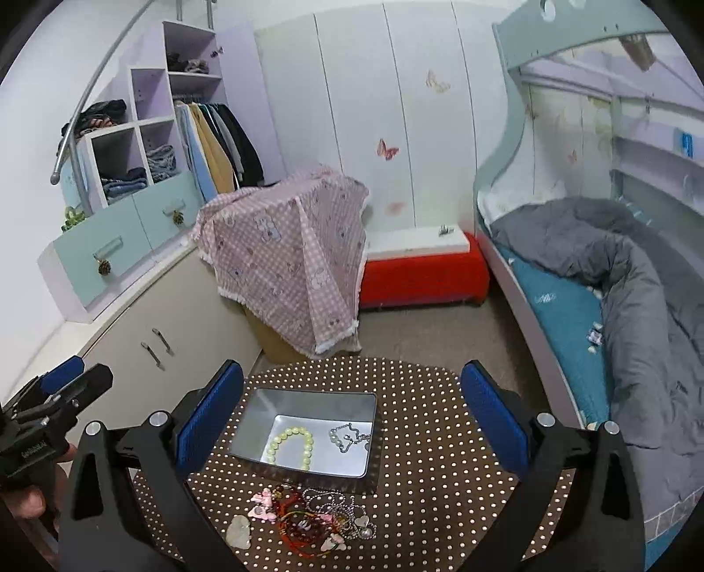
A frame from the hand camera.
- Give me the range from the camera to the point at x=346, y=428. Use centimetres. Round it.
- 29cm
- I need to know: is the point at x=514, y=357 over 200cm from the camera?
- no
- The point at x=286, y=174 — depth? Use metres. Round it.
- 1.47m
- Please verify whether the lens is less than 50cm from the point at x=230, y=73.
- no
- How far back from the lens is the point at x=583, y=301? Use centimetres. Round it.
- 71cm
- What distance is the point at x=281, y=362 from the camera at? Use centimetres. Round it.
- 134cm
